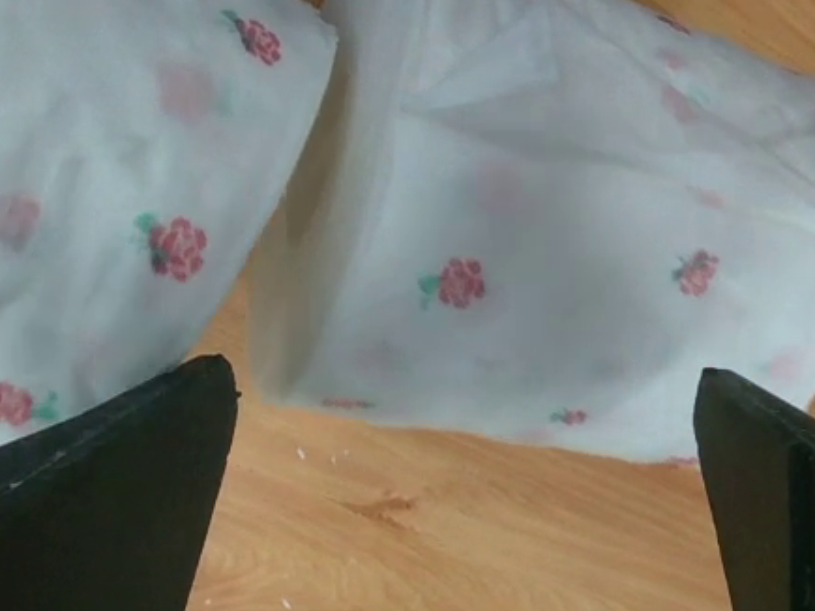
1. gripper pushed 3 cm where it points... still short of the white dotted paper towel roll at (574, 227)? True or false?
false
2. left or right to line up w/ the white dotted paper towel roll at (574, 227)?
right
